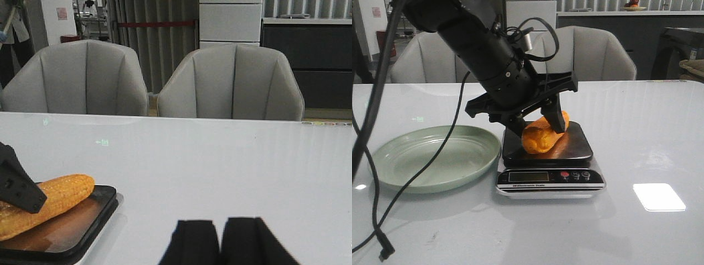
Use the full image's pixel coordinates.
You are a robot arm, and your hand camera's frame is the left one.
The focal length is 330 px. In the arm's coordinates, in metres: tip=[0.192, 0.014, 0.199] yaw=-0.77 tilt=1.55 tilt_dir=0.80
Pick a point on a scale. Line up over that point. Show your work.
Scale: pixel (67, 237)
Going straight down, the gripper lands at: (220, 243)
Error right in the image: about -0.167 m
Error up in the image: about 0.203 m
Image right, in the arm's axes = (cos(yaw), sin(yaw)) = (cos(-0.77), sin(-0.77)) = (0.718, -0.696)
Image up, in the arm's axes = (-sin(yaw), cos(yaw)) = (0.696, 0.718)
Move = error right * image right + error up * image up = -0.167 * (0.718, -0.696) + 0.203 * (0.696, 0.718) = (0.021, 0.262) m
Target = tip + move = (0.192, 0.014) + (0.021, 0.262) = (0.213, 0.276) m
Length of the move = sqrt(0.021^2 + 0.262^2) = 0.263 m
Lined up already (within 0.02 m)? 0.263 >= 0.02, so no
